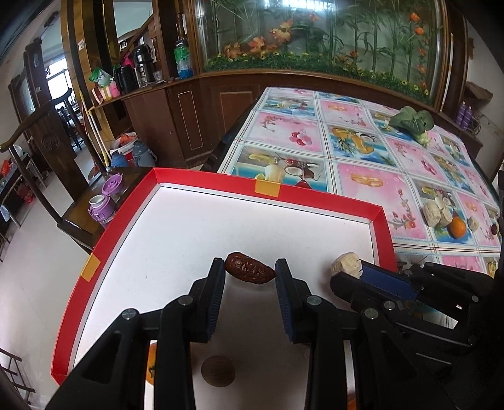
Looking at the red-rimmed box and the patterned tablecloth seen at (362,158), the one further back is the patterned tablecloth.
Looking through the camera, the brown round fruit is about nine centimetres away.
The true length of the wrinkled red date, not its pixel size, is three centimetres.
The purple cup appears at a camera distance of thirty-three centimetres.
